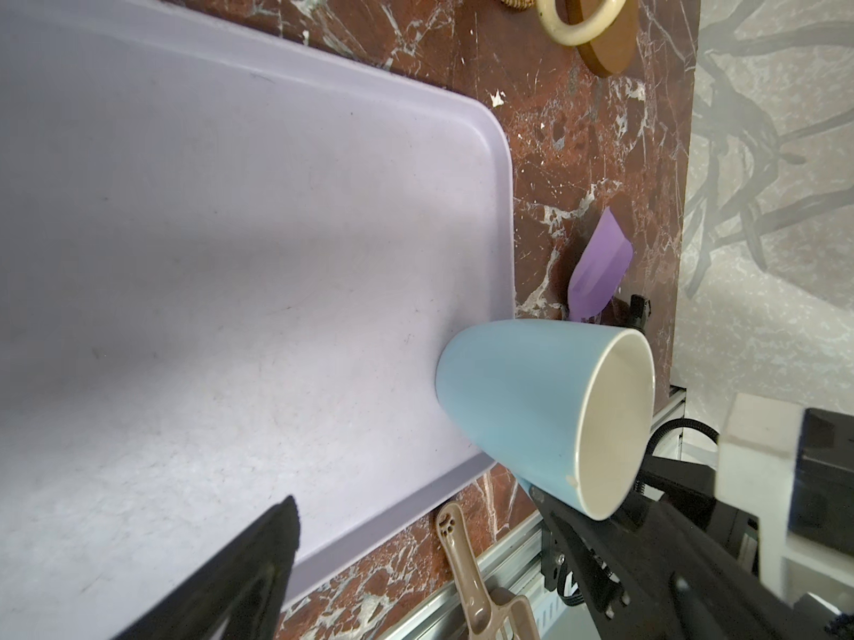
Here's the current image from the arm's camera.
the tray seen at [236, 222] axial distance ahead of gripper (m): 0.08
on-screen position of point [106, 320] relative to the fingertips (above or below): above
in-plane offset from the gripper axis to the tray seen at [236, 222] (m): left: 0.09 / up: 0.06
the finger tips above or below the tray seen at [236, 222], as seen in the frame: below
